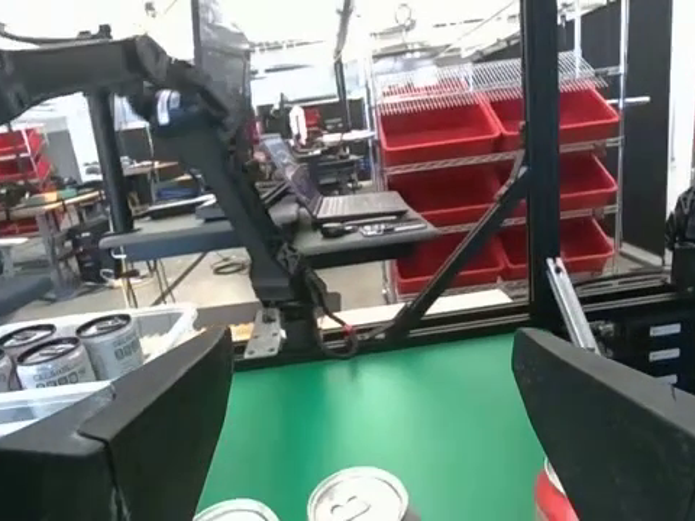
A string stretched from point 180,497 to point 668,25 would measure 3.3 metres.
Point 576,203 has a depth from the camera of 2.6 metres.
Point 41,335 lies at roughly 0.5 metres from the camera.
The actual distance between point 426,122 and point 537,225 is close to 2.1 metres.
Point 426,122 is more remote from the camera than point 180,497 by 2.5 metres.
